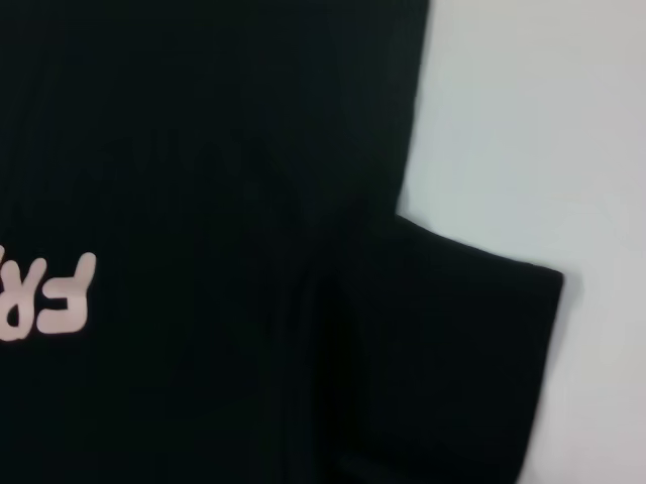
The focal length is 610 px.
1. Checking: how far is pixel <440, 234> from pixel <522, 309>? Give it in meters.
0.050 meters
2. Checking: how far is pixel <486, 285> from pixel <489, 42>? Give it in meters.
0.127 meters
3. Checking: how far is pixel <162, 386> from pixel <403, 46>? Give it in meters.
0.214 meters
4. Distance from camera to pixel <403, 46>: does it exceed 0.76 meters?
no
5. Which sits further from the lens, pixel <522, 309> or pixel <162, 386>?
pixel <162, 386>
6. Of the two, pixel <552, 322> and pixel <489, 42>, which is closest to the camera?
pixel <552, 322>
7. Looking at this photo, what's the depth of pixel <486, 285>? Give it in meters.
0.262 meters
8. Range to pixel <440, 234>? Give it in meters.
0.279 meters
